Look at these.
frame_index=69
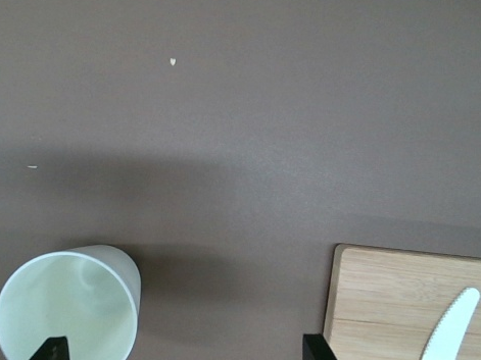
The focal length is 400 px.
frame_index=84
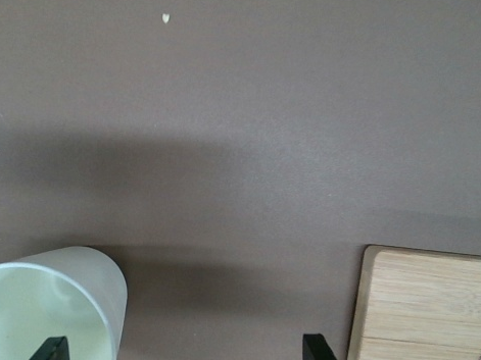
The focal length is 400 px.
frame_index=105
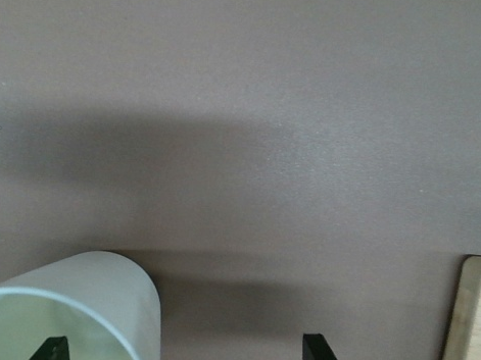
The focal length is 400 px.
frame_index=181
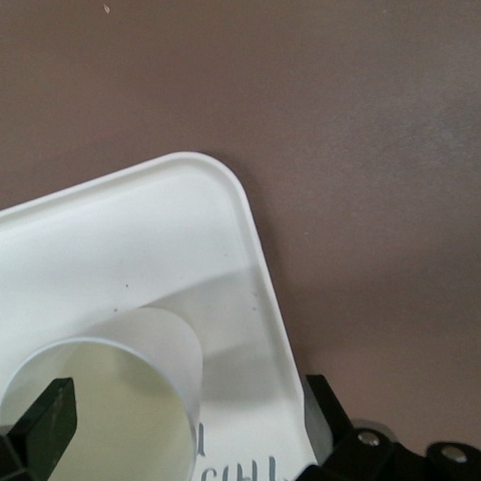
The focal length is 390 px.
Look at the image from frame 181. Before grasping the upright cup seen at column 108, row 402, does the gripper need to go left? yes
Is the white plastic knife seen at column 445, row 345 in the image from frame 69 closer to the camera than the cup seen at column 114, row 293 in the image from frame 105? no
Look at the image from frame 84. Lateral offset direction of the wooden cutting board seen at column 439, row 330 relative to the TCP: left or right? right
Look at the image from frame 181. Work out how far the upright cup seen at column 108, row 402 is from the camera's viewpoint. 204 mm
